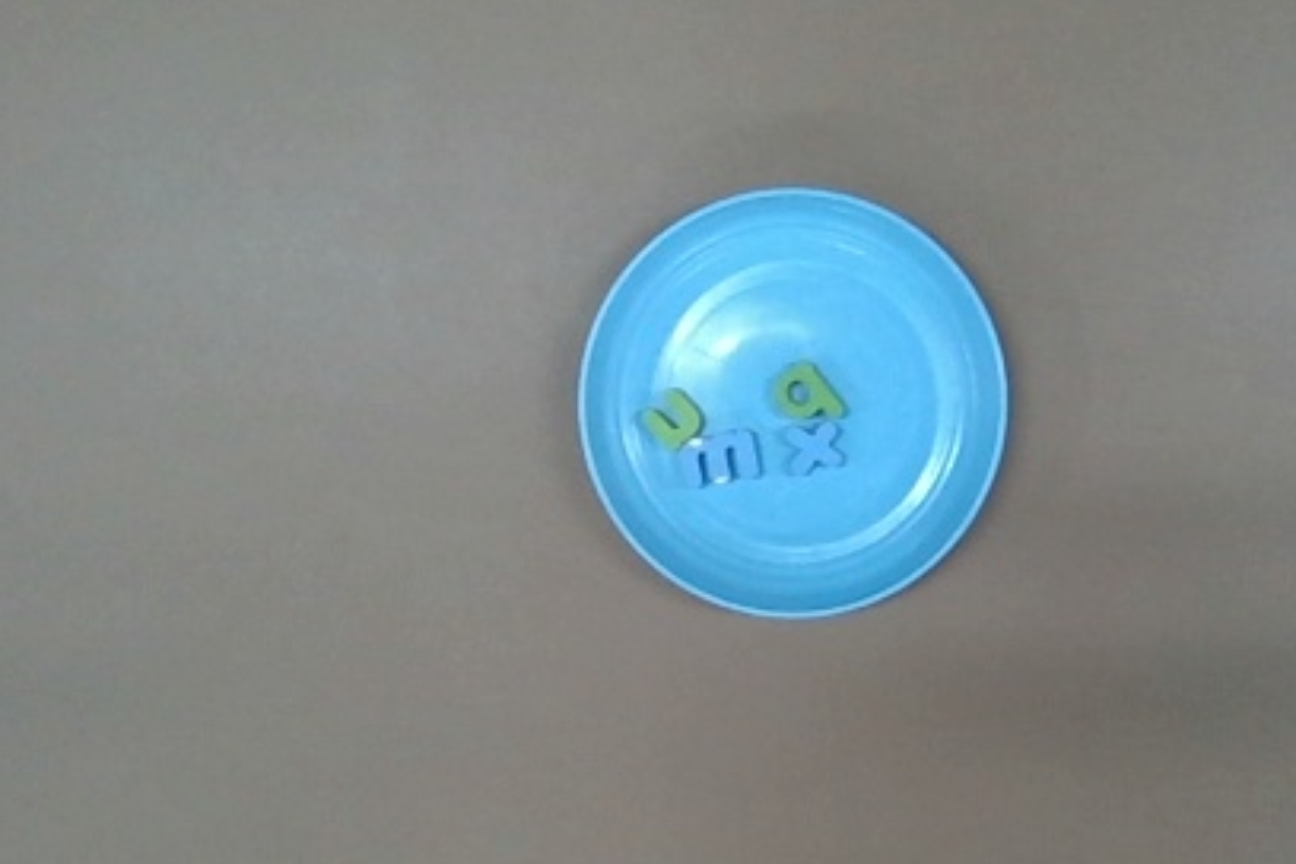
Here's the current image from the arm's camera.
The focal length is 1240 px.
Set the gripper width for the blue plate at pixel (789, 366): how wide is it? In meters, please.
0.199 m
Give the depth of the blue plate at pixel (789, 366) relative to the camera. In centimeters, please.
59.0 cm
